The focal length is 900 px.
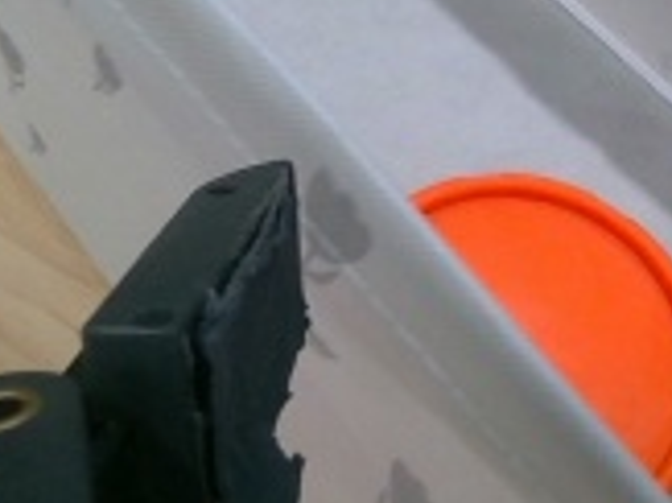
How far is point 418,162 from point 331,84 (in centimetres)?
5.6

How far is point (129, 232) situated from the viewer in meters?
0.294

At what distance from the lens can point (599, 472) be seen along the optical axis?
14.3cm

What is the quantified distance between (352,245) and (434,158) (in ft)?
0.781

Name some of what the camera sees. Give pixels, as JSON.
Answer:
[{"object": "orange disc", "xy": [587, 311]}]

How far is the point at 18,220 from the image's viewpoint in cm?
36.7

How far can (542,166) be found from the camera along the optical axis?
1.322 ft

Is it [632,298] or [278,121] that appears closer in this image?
[278,121]

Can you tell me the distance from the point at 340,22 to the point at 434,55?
0.160ft

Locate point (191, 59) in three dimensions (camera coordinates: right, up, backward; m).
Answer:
(-0.029, 0.039, -0.187)

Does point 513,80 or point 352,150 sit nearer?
point 352,150

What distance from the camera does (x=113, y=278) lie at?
0.350 m

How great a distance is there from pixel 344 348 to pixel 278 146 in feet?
0.154

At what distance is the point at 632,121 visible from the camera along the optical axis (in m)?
0.420

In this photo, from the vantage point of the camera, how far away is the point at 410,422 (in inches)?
7.44

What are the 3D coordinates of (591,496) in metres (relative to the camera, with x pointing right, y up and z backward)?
(0.043, -0.040, -0.148)

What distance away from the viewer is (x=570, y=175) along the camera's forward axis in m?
0.402
